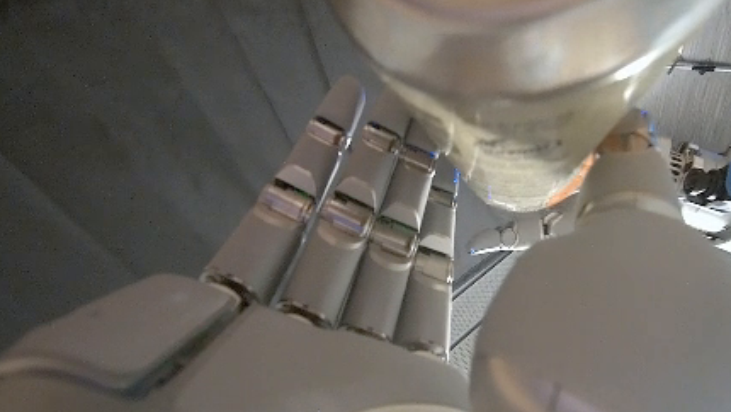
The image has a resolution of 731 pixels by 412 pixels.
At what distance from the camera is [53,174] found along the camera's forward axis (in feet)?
1.631

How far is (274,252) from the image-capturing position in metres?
0.097

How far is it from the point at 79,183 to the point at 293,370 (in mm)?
558

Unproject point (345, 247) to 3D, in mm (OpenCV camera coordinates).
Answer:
(-5, 11, 105)

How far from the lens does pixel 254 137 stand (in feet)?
1.917

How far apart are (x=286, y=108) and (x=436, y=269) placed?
0.515 m

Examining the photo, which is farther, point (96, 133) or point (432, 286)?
point (96, 133)

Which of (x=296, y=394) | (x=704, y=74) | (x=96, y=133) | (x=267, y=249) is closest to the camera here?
(x=296, y=394)

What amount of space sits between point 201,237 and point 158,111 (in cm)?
17.3

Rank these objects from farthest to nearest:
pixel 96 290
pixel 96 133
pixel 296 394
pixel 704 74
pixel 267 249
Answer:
1. pixel 704 74
2. pixel 96 290
3. pixel 96 133
4. pixel 267 249
5. pixel 296 394

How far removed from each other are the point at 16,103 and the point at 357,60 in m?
0.403

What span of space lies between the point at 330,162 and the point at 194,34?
0.468m

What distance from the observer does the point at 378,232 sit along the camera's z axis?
112 mm

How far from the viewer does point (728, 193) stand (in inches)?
9.47

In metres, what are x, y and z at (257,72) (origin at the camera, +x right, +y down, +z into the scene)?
(-0.141, -0.164, 0.554)

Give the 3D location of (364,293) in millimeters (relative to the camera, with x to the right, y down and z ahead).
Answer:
(0, 23, 104)

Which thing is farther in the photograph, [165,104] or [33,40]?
[165,104]

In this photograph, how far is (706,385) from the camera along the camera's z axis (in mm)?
41

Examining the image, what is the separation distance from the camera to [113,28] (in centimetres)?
47.4

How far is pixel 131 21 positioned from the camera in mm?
478

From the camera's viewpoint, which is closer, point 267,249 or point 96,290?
point 267,249

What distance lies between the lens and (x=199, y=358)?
6.5cm

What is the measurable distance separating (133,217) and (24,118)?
0.467 feet
